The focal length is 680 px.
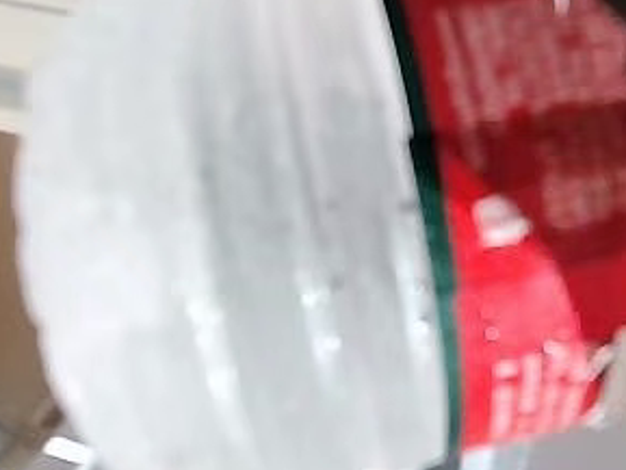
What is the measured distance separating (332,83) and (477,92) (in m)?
0.015

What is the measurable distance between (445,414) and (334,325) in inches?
0.73

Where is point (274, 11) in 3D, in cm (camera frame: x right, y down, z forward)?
(-0.4, -2.4, 7.8)

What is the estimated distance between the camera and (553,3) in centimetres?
7.4

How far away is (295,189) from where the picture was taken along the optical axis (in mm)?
71

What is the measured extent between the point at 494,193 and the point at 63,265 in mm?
44

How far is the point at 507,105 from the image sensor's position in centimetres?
7.1

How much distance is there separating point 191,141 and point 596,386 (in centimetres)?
5.4

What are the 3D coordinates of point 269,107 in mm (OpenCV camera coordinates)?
(-4, -13, 73)

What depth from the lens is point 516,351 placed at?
0.243 ft

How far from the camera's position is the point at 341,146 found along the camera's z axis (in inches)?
2.80

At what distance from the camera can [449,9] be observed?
0.244 feet

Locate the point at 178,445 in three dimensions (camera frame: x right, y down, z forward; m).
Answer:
(-0.014, 0.023, 0.078)

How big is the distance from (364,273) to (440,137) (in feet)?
0.053

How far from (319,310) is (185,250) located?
0.014 metres

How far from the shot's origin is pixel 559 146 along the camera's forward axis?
69 millimetres

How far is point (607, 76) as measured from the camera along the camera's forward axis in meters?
0.071

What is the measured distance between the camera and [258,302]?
0.235ft
